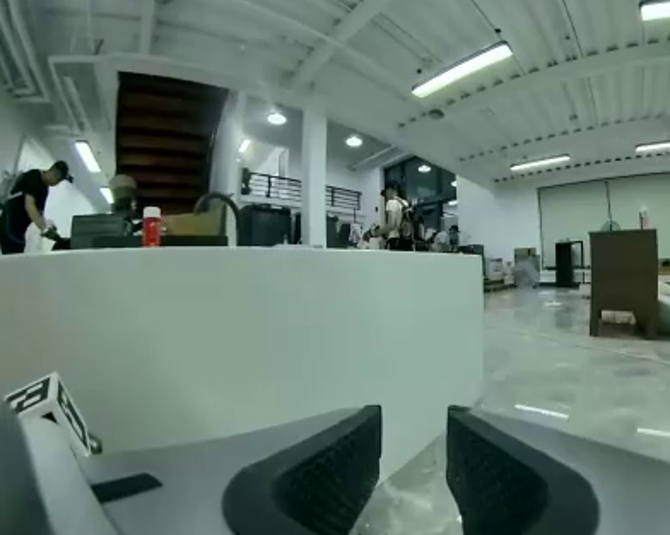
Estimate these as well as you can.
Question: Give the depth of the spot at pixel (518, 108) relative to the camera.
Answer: 2.814 m

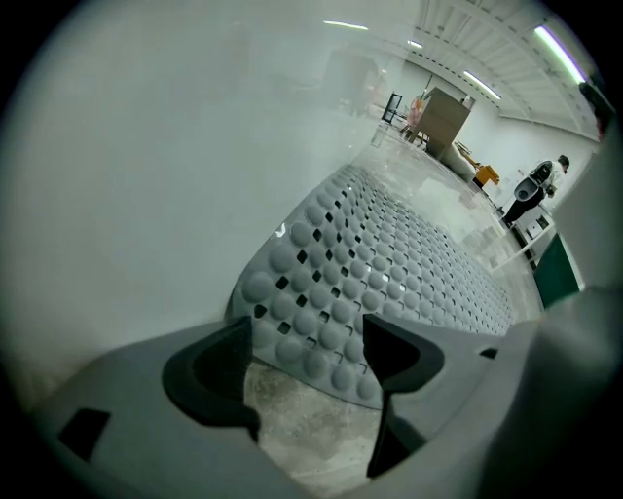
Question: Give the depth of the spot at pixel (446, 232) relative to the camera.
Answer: 0.294 m

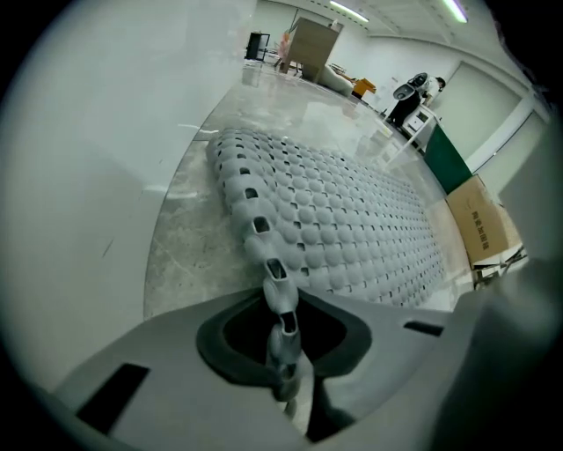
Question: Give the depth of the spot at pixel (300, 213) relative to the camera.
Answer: 0.139 m

